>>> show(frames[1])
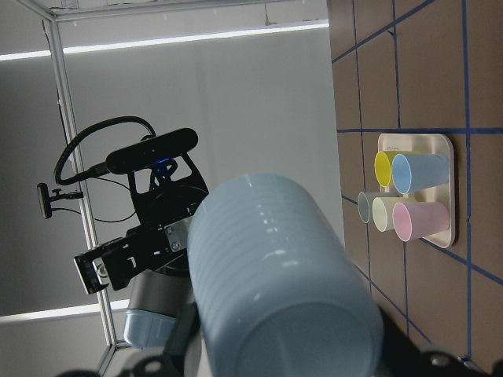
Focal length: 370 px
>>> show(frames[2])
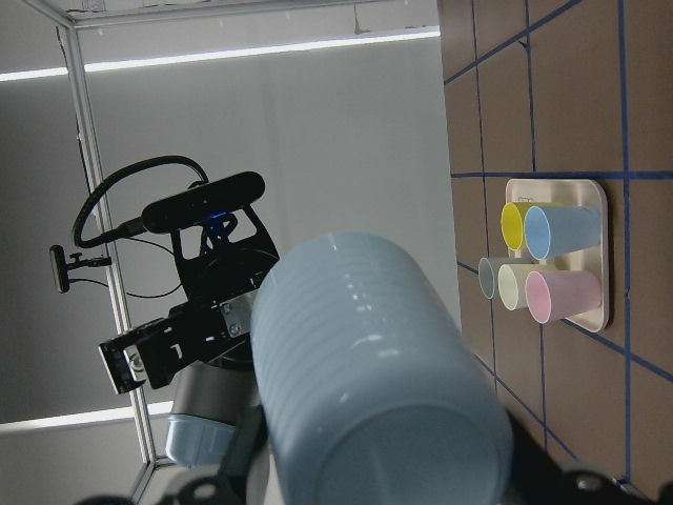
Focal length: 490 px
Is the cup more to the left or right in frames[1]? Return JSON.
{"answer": "right"}
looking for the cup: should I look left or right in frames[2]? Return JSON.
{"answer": "right"}
